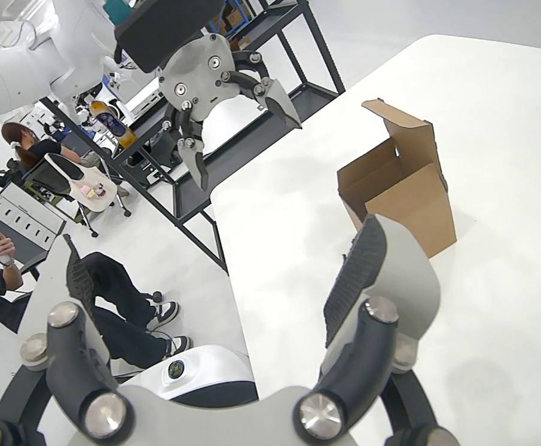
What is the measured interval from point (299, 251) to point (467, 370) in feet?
0.758

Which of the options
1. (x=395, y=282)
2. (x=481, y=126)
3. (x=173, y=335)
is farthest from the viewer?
(x=173, y=335)

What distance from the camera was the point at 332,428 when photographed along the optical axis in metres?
0.060

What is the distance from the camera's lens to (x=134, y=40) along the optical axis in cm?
16.0

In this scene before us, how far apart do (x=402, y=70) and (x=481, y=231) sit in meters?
0.418

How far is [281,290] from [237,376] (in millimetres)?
360

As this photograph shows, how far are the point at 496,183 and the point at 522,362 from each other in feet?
0.651

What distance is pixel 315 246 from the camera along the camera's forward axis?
0.443 metres

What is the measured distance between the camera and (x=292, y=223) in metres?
0.493

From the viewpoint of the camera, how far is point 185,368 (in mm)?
700

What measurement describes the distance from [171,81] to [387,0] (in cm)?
309.5

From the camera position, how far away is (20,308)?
2.900 feet

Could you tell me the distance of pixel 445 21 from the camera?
184.8cm

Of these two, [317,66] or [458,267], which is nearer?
[458,267]

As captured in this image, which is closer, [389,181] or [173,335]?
[389,181]

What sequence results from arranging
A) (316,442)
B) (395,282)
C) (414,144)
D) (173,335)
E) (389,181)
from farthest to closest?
1. (173,335)
2. (389,181)
3. (414,144)
4. (395,282)
5. (316,442)

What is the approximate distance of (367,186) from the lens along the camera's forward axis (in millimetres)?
369

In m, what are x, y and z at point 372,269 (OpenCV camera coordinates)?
(0.028, 0.014, 0.089)

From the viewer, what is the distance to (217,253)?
1.546 meters

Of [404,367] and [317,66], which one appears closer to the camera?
[404,367]

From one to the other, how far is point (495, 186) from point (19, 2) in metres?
6.258

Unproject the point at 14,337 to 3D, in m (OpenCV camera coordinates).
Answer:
(-0.316, 0.146, 0.318)

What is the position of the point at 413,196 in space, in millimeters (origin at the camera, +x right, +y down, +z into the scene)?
(134, -21, 298)
